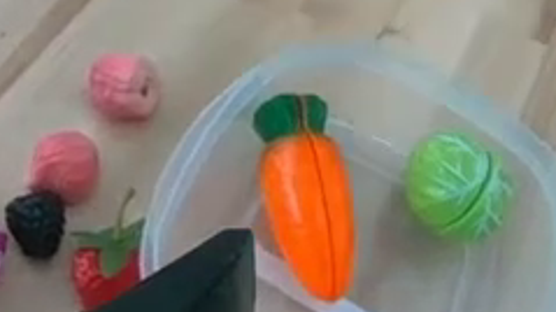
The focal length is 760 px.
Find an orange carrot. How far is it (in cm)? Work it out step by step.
Location: (305, 210)
Edge pixels: (293, 93), (316, 297)
Span in the image = √((316 − 293)² + (297 − 93)²) = 205 px
Physical span ≈ 8.9 cm
Distance = focal length × physical span ÷ span in the image = 760 × 8.9 ÷ 205 = 33.0 cm
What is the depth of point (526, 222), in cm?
38.4
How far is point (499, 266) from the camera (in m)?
0.369
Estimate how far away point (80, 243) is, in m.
0.305
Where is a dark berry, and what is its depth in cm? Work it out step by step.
Location: (38, 220)
Edge pixels: (36, 189), (36, 259)
Span in the image = 259 − 189 = 70 px
Physical span ≈ 2.8 cm
Distance = focal length × physical span ÷ span in the image = 760 × 2.8 ÷ 70 = 30.4 cm
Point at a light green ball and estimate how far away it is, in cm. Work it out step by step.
Location: (457, 185)
Edge pixels: (405, 186), (510, 186)
Span in the image = 510 − 405 = 105 px
Physical span ≈ 4.7 cm
Distance = focal length × physical span ÷ span in the image = 760 × 4.7 ÷ 105 = 34.0 cm
